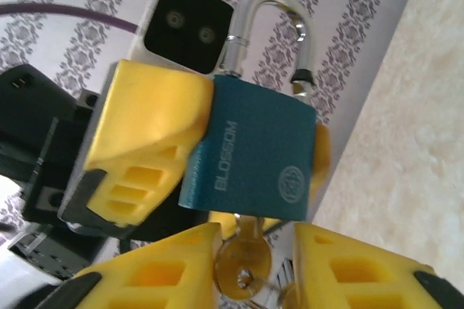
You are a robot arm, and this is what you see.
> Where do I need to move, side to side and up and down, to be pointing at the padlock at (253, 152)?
left: 2 millimetres and up: 29 millimetres
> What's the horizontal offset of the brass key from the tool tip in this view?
left: 5 millimetres
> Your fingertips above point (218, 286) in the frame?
yes
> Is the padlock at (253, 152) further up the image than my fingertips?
yes
